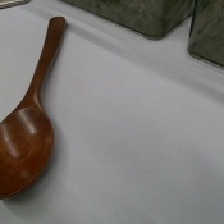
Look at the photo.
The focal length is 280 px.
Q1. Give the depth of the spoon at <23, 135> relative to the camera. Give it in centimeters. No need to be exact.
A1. 16 centimeters

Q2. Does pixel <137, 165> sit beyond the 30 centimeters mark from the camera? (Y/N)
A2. N

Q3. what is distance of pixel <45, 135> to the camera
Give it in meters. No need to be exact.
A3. 0.16 meters

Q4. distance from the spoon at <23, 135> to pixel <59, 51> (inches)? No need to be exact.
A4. 4 inches

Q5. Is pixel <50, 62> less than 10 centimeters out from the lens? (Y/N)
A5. N

